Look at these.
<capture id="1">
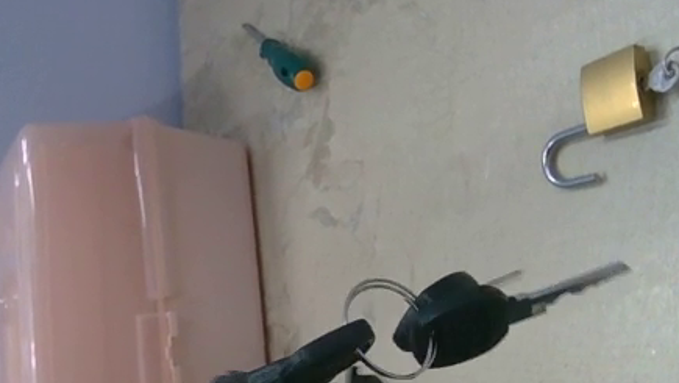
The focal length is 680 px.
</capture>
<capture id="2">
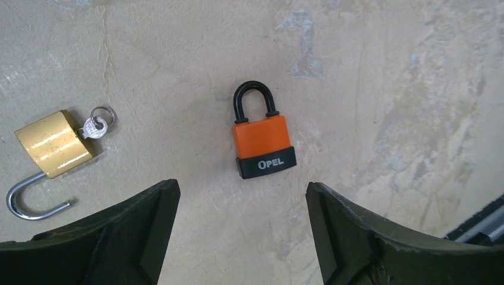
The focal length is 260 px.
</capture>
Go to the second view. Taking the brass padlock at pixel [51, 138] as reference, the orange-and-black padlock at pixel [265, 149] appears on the right side in the photo.
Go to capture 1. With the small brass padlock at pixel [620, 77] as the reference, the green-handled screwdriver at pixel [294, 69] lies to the left in the picture.
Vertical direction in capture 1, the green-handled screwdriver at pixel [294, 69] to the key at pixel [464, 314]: down.
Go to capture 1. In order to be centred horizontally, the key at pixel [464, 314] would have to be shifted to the left.
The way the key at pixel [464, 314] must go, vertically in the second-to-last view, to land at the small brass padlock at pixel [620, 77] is up.
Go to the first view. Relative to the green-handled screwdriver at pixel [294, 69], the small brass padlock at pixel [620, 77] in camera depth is closer.
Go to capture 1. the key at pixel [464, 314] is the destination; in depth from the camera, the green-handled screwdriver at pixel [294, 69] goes closer
